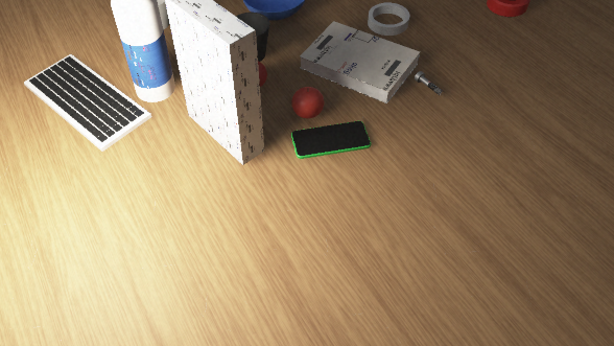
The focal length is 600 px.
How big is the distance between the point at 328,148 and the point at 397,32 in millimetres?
397

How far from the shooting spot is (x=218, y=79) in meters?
1.030

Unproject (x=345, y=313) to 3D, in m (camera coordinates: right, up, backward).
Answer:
(0.059, -0.222, -0.970)

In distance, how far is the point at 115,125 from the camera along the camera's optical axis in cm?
120.3

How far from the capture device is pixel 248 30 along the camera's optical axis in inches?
37.48

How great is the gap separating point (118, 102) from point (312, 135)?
0.424 meters

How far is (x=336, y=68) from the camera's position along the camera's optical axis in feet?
4.221

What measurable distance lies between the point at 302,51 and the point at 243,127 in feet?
1.190

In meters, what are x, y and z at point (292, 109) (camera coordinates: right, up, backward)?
(-0.031, 0.134, -1.258)

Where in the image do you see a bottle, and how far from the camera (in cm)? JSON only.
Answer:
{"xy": [142, 35], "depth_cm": 113.3}

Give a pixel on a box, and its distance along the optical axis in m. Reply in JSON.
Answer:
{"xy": [217, 71], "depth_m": 1.015}

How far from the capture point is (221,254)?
103.4cm

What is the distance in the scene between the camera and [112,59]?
1.361 meters

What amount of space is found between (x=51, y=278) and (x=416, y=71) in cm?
85.4

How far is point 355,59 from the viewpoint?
1.306 meters

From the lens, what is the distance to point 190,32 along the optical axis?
1.014 m
